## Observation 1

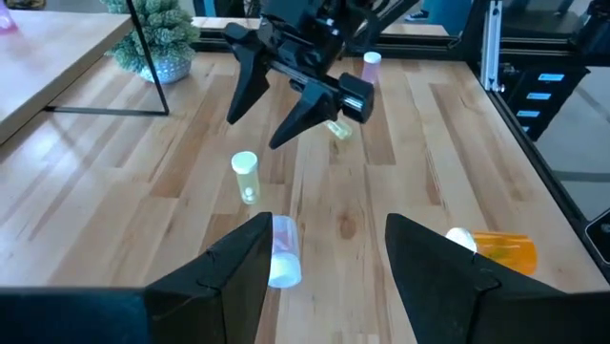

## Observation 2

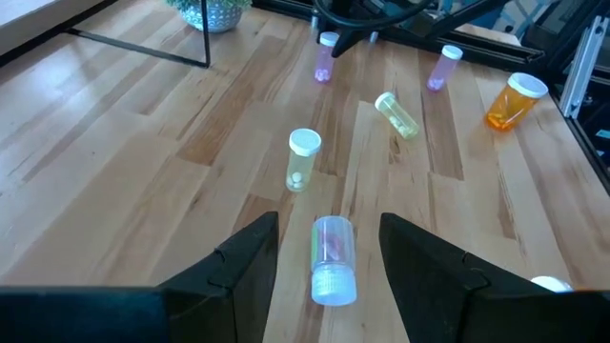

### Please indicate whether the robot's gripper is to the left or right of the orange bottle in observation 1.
left

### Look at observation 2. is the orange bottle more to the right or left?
right

